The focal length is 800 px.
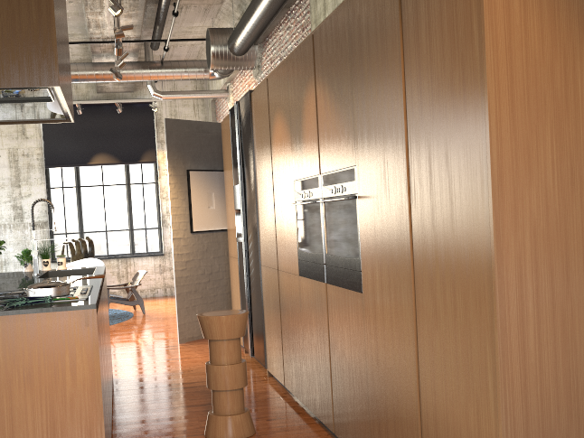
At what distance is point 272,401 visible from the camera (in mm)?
7295

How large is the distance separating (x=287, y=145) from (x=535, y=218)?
12.5 feet

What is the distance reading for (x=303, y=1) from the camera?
9.78m

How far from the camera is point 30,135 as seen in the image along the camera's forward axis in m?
17.6

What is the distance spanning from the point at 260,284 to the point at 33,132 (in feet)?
36.0

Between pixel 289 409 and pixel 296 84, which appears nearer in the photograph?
pixel 296 84

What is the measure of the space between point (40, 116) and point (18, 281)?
1.81m

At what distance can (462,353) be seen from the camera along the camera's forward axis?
358 centimetres

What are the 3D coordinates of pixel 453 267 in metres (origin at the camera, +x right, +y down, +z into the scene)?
(0.73, 0.22, 3.63)

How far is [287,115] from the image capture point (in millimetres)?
6780

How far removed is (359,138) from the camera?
16.1 ft

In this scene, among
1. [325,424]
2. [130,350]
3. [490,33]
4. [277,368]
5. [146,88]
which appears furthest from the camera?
[146,88]

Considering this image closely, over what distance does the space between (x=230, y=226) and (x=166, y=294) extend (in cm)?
814

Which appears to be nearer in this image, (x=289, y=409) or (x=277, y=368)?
(x=289, y=409)

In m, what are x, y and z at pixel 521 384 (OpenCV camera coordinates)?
(0.93, 0.67, 3.26)

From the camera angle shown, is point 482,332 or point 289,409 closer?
point 482,332

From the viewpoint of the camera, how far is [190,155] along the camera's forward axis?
37.3 ft

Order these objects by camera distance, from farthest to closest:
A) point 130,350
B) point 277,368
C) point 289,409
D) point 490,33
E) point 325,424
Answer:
point 130,350, point 277,368, point 289,409, point 325,424, point 490,33

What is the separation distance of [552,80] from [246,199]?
5964mm

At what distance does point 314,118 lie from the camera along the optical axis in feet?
19.5

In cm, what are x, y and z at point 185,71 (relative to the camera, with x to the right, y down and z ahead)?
(-187, -258, 1414)

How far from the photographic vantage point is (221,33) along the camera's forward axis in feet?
40.9

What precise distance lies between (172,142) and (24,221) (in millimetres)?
7862
